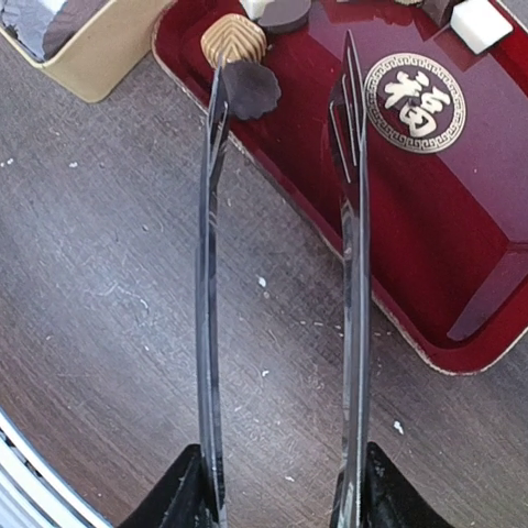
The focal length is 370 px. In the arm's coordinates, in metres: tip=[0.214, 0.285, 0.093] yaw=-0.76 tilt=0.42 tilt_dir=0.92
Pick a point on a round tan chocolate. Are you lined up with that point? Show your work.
Round tan chocolate: pixel (234, 39)
Going straight down, the gripper lands at: (289, 374)
Gap right in the picture ≈ -0.021 m
Gap up in the picture ≈ 0.159 m
Picture right, in the arm's axes = (cos(yaw), sin(yaw)) = (cos(-0.76), sin(-0.76)) = (0.725, -0.689)
Picture up, in the arm's axes = (-sin(yaw), cos(yaw)) = (0.689, 0.725)
Move = gap right · picture right + gap up · picture up = -0.021 · (0.725, -0.689) + 0.159 · (0.689, 0.725) = (0.094, 0.130) m
Goal = tip + move = (0.214, 0.285) + (0.094, 0.130) = (0.308, 0.415) m
Distance to move = √(0.094² + 0.130²) = 0.160 m
Lined up (within 0.02 m)? 0.160 ≥ 0.02, so no
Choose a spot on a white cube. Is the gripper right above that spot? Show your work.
White cube: pixel (480, 22)
Going straight down, the gripper lands at: (289, 374)
Gap right in the picture ≈ 0.104 m
Gap up in the picture ≈ 0.177 m
Picture right, in the arm's axes = (cos(yaw), sin(yaw)) = (cos(-0.76), sin(-0.76)) = (0.725, -0.689)
Picture up, in the arm's axes = (-sin(yaw), cos(yaw)) = (0.689, 0.725)
Move = gap right · picture right + gap up · picture up = 0.104 · (0.725, -0.689) + 0.177 · (0.689, 0.725) = (0.197, 0.057) m
Goal = tip + move = (0.214, 0.285) + (0.197, 0.057) = (0.411, 0.342) m
Distance to move = √(0.197² + 0.057²) = 0.205 m
Lined up (within 0.02 m)? 0.205 ≥ 0.02, so no
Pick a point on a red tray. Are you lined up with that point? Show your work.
Red tray: pixel (496, 193)
Going straight down, the gripper lands at: (289, 374)
Gap right in the picture ≈ 0.109 m
Gap up in the picture ≈ 0.088 m
Picture right, in the arm's axes = (cos(yaw), sin(yaw)) = (cos(-0.76), sin(-0.76)) = (0.725, -0.689)
Picture up, in the arm's axes = (-sin(yaw), cos(yaw)) = (0.689, 0.725)
Move = gap right · picture right + gap up · picture up = 0.109 · (0.725, -0.689) + 0.088 · (0.689, 0.725) = (0.140, -0.011) m
Goal = tip + move = (0.214, 0.285) + (0.140, -0.011) = (0.354, 0.274) m
Distance to move = √(0.140² + (-0.011)²) = 0.140 m
Lined up (within 0.02 m)? 0.140 ≥ 0.02, so no
